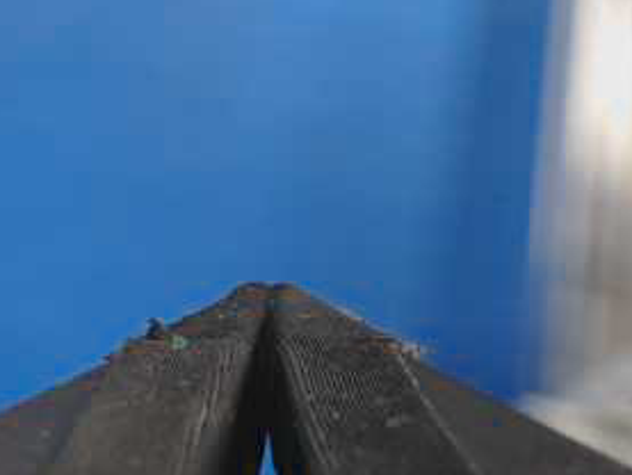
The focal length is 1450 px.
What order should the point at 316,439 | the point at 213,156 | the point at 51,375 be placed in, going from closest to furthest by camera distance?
the point at 316,439, the point at 51,375, the point at 213,156

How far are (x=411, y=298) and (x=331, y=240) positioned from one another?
20mm

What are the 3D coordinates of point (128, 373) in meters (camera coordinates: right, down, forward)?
(-0.014, 0.010, 0.108)

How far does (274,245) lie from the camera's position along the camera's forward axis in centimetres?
28.5

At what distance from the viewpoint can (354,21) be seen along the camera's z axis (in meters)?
0.327

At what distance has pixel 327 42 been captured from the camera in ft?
1.056

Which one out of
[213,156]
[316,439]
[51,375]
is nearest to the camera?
[316,439]

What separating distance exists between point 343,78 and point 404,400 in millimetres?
218

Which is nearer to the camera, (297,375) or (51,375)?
(297,375)

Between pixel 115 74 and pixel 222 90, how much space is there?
2.3 cm

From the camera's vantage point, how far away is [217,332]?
12.8 cm

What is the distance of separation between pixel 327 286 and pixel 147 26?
7.8 centimetres

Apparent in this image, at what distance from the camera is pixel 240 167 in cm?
29.6

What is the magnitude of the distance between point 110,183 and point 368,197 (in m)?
0.052

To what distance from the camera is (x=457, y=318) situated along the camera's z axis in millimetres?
279

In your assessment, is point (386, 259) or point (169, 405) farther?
point (386, 259)

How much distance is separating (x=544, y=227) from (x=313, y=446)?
0.209 meters

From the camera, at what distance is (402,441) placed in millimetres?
91

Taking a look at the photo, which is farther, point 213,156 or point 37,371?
point 213,156

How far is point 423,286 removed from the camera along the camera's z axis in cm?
28.3

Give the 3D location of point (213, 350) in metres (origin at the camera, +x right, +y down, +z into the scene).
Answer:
(-0.008, 0.009, 0.116)

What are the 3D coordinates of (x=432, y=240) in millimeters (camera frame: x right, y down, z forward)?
(23, 1, 290)

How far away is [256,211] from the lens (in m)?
0.290
